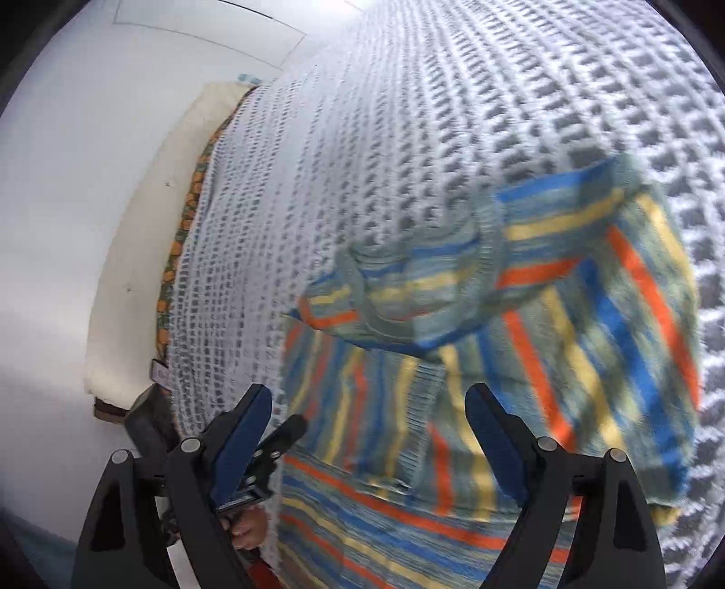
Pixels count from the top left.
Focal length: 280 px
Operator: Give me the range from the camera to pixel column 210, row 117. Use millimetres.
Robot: about 980 mm
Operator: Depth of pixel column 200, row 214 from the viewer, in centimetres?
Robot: about 77.6 cm
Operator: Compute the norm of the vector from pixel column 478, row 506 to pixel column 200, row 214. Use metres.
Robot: about 0.999 m
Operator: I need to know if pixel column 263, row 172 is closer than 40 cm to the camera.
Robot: nope
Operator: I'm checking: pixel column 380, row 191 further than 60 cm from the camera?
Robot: nope
